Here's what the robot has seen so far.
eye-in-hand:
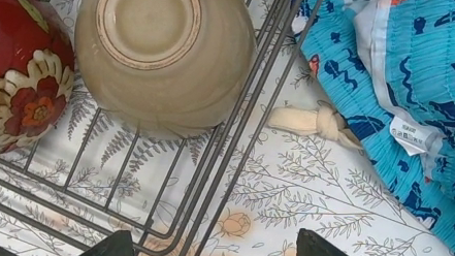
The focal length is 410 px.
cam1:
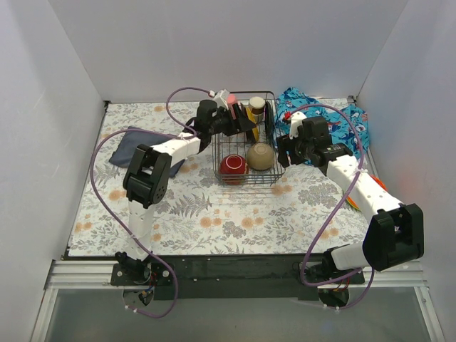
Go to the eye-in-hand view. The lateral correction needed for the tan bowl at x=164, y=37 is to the left.
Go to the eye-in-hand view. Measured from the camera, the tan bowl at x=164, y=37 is 20.2 cm away.
